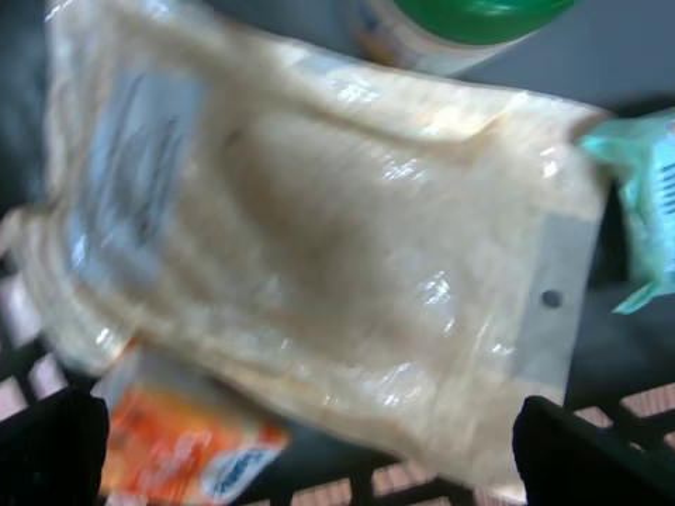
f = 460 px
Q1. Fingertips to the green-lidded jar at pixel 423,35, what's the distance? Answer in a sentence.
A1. The gap between the jaw tips and the green-lidded jar at pixel 423,35 is about 0.107 metres.

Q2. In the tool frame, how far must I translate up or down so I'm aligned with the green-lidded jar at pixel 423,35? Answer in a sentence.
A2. The up/down move of the end effector in its own frame that lines it up with the green-lidded jar at pixel 423,35 is 0.071 metres up.

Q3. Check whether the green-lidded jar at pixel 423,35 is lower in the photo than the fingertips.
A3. No.

